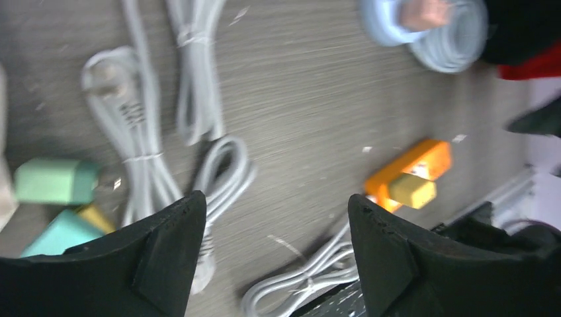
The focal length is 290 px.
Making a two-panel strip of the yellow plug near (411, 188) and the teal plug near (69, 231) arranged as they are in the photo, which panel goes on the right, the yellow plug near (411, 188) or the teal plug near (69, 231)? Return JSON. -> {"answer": "the yellow plug"}
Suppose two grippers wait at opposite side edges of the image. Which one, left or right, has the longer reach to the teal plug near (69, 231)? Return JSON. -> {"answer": "right"}
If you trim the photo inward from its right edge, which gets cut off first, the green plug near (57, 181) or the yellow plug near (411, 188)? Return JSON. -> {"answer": "the yellow plug"}
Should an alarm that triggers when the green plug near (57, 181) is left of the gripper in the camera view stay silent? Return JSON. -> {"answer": "no"}
